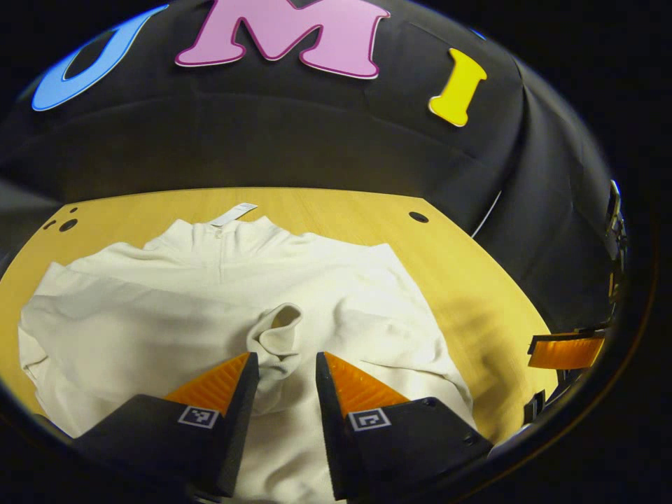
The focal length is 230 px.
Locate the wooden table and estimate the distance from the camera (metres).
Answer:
[472,281], 0.355 metres

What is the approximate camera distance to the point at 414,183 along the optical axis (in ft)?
1.880

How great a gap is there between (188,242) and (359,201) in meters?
0.377

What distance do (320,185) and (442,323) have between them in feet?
1.382

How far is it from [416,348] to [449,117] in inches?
22.09

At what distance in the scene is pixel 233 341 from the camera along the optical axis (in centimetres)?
16.6

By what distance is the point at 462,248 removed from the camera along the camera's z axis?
0.445m

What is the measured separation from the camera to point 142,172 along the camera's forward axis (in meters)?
0.323

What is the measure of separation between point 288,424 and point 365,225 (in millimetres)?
378

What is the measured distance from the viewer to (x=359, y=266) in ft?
1.001

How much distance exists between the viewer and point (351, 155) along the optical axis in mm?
459

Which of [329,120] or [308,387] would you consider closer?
[308,387]

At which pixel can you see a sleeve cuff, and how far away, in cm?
(279, 334), 15.7 cm

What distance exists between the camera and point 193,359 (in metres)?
0.140

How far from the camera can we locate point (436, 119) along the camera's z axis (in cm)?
40.9

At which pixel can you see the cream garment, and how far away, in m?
[180, 307], 0.177 m

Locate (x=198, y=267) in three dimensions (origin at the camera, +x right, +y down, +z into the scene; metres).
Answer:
(-0.169, 0.021, 0.240)

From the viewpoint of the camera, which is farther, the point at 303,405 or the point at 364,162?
the point at 364,162

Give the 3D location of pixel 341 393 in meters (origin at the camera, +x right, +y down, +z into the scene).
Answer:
(0.007, 0.078, 0.090)
